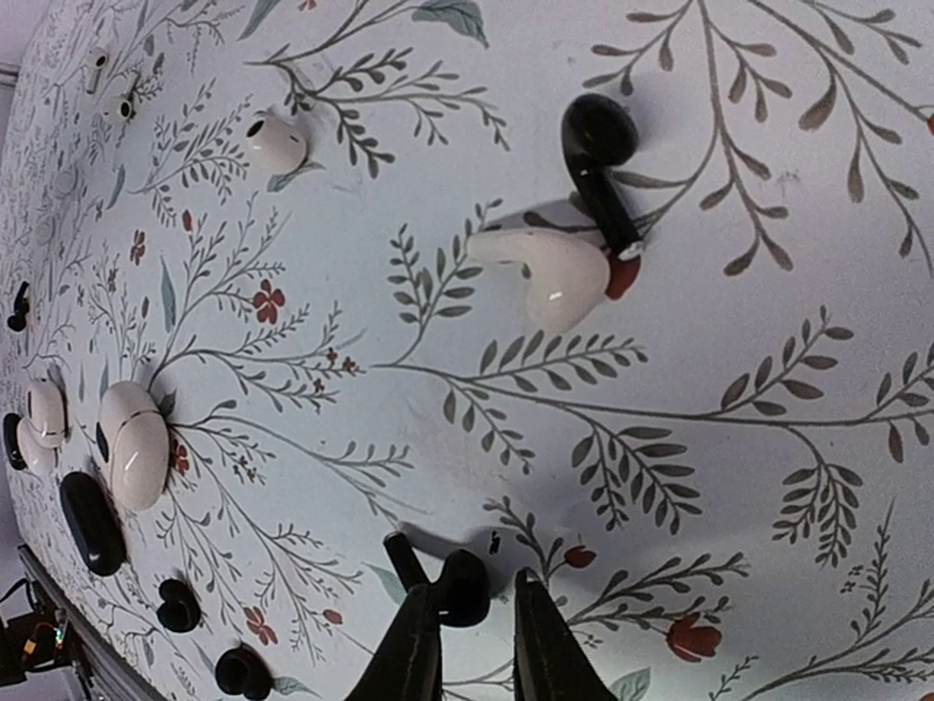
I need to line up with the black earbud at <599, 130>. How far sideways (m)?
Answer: Right by 0.021 m.
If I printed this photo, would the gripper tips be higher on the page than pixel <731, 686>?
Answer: Yes.
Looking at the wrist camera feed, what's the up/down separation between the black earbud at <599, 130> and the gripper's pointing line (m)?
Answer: Up by 0.087 m.
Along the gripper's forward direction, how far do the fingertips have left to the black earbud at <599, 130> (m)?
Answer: Approx. 0.025 m.
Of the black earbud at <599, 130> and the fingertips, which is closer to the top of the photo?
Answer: The black earbud at <599, 130>.
